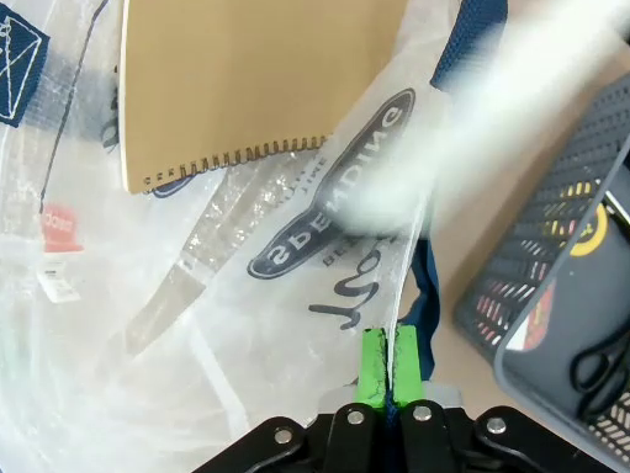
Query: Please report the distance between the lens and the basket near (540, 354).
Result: 373 mm
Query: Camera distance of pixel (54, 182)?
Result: 355 mm
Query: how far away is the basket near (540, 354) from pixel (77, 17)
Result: 542 mm
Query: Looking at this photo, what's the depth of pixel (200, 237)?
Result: 348 mm
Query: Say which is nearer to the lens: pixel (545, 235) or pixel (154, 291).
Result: pixel (545, 235)
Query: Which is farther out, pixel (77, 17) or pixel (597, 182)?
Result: pixel (77, 17)
